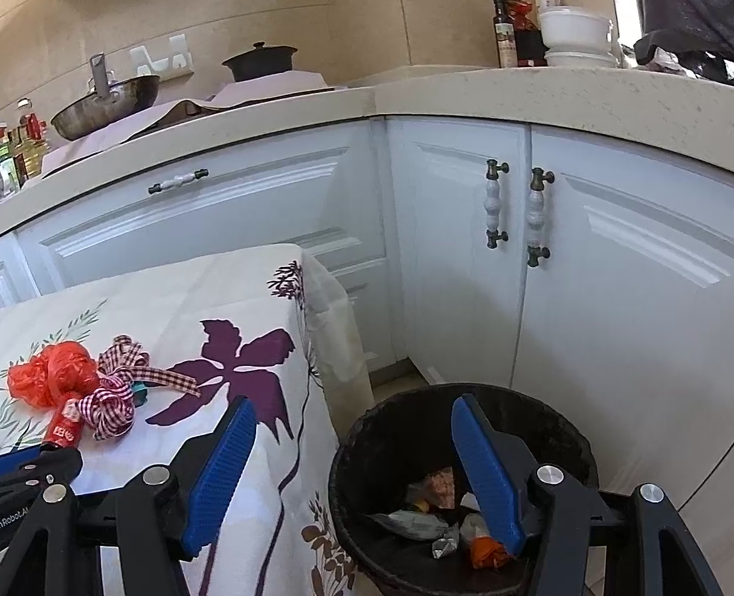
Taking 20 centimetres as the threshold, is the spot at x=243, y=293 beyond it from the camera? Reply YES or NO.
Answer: YES
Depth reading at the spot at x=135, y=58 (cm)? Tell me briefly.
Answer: About 79.0 centimetres.
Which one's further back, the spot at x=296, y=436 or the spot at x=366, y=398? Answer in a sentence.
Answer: The spot at x=366, y=398 is further.
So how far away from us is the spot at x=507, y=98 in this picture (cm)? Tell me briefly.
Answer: Roughly 35.1 centimetres.
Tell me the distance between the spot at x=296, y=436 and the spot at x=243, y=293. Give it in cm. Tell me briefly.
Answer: Roughly 15.8 centimetres.
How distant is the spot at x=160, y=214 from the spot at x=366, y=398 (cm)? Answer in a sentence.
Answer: It comes to 50.9 centimetres.
